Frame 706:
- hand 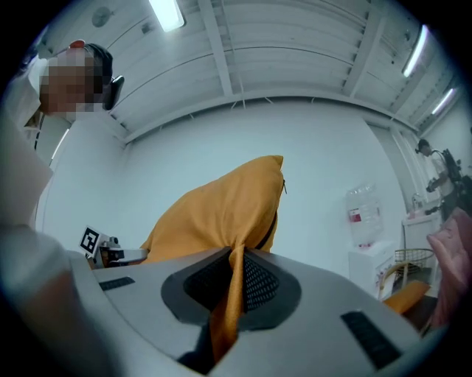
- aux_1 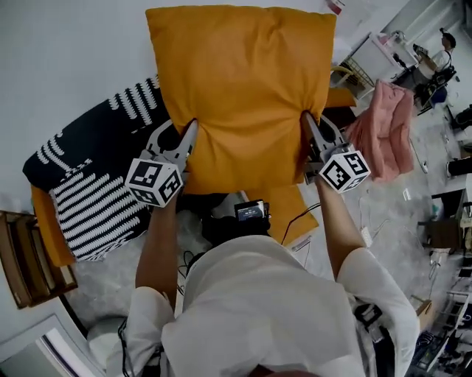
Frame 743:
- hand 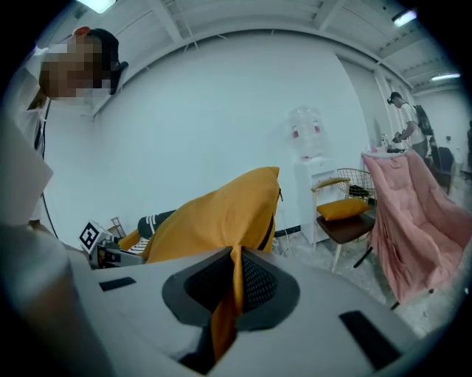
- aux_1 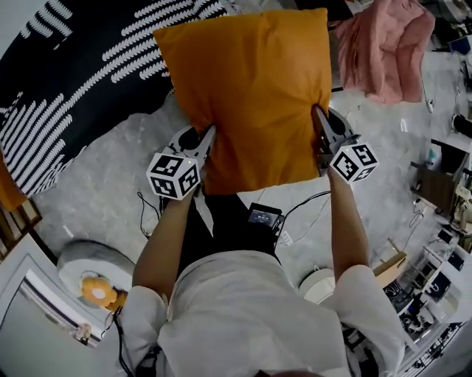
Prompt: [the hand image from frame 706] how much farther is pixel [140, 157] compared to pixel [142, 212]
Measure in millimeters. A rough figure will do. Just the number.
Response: 327

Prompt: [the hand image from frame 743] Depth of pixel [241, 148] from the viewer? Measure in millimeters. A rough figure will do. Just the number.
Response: 1055

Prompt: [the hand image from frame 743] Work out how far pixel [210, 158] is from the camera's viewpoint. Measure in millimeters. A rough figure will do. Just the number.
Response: 1092

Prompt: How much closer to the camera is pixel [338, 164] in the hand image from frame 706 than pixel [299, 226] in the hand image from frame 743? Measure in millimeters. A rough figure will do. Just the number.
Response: 319

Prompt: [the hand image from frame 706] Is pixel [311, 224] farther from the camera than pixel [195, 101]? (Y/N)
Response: N

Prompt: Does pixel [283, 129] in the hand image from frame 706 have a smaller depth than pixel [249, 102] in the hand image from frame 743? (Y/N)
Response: N

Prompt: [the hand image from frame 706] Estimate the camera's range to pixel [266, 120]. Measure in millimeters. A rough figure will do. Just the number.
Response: 1178

